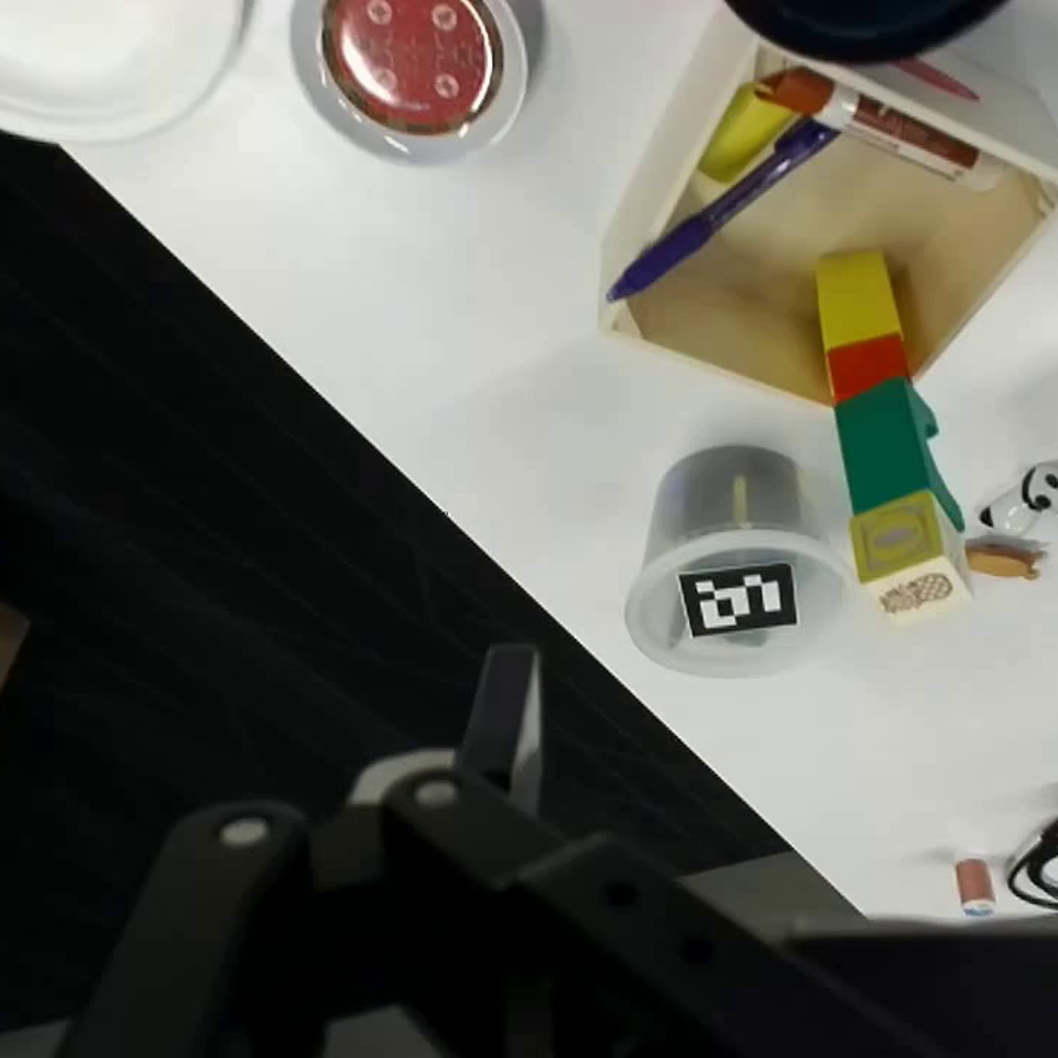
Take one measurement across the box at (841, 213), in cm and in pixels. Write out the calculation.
Real span ≈ 14.3 cm
Edge pixels: (646, 149), (1008, 269)
Apparent span = √((1008 - 646)² + (269 - 149)²) = 381 px
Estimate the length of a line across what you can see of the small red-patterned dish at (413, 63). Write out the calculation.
Real span ≈ 8.3 cm
Edge pixels: (301, 82), (525, 82)
Apparent span = 525 - 301 = 224 px
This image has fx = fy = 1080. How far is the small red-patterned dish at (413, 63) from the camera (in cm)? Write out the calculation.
Distance from the camera = focal length · real span / apparent span = 1080 · 8.3 / 224 = 40.0 cm
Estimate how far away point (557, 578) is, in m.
0.646
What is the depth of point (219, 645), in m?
2.030
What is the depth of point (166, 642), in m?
2.023
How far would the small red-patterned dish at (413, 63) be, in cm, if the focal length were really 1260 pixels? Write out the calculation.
Distance from the camera = focal length · real span / apparent span = 1260 · 8.3 / 224 = 46.7 cm
